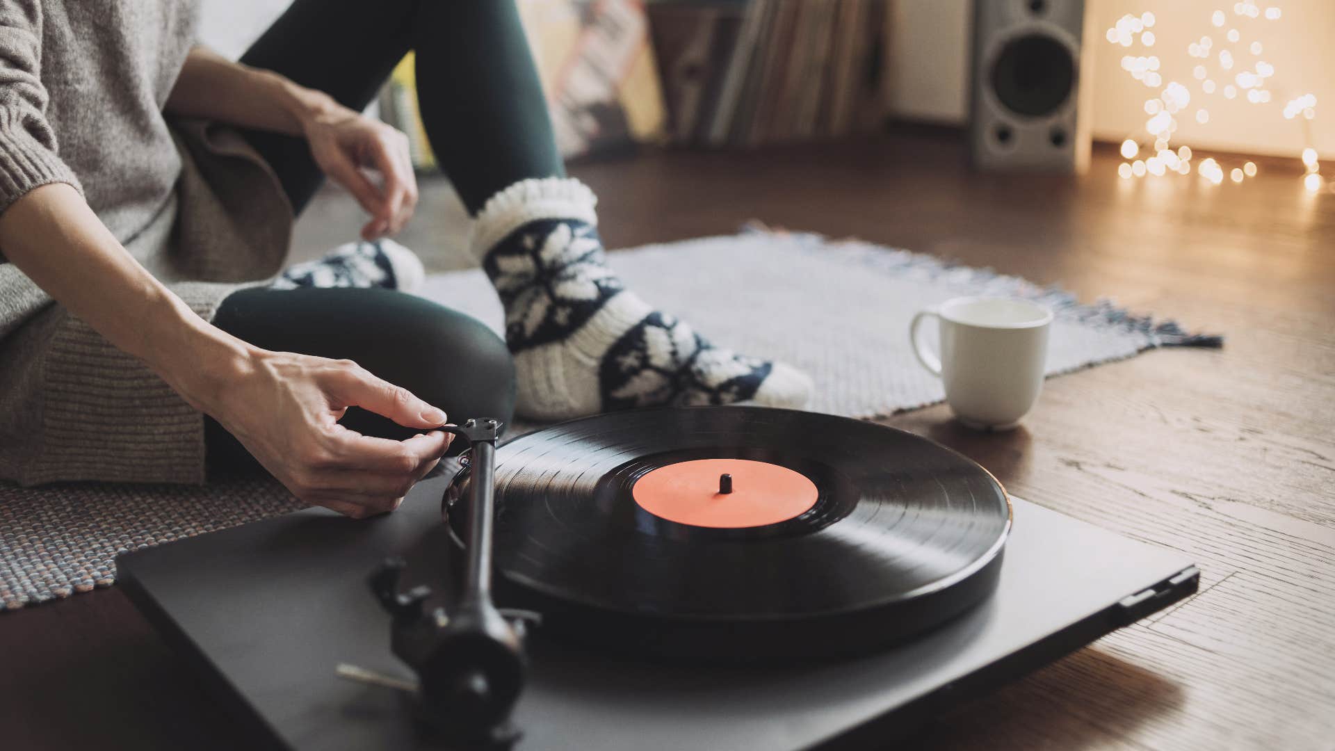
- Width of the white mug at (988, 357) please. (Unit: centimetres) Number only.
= 8.9
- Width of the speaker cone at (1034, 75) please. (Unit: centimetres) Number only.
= 13.0
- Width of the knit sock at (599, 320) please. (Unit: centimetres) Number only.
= 12.0
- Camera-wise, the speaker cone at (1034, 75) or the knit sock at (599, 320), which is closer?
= knit sock
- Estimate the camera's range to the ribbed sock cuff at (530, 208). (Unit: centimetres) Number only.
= 129.4
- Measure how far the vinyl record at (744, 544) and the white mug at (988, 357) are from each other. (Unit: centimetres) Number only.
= 41.6
